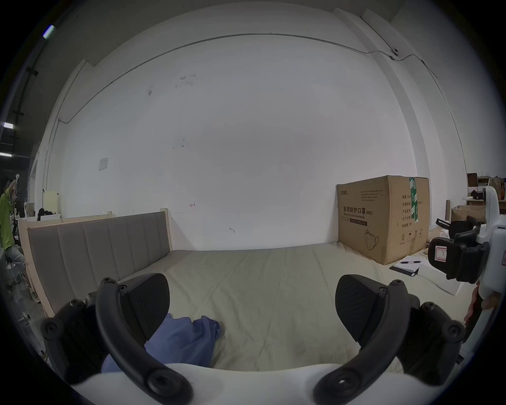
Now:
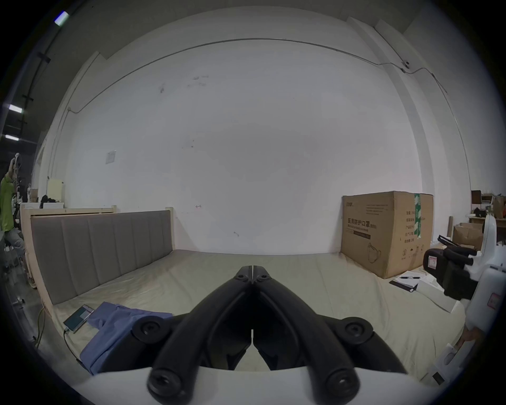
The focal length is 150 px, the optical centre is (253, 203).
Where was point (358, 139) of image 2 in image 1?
[348, 128]
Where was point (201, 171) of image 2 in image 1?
[193, 169]
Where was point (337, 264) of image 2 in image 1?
[336, 253]
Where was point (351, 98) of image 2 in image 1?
[339, 88]
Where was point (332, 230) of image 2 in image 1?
[329, 220]
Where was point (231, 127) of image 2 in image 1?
[220, 124]
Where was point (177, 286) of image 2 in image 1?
[175, 286]
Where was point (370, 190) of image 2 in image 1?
[364, 178]
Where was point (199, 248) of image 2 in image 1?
[196, 247]
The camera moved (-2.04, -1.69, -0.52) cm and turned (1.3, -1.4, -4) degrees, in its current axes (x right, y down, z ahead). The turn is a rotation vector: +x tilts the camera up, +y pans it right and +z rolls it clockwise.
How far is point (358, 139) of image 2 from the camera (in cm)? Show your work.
Match in image 1: (348, 128)
Lens distortion: too large to triangulate
Depth by eye ≈ 117.0 cm
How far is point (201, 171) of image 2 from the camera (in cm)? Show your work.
Match in image 1: (193, 169)
Lens distortion: small
Without the rotation = (193, 169) rotated by (-1.3, 1.4, 4) degrees = (200, 169)
Shift in y = 169 − 171 = -2 px, too small to triangulate
Depth by eye ≈ 124.9 cm
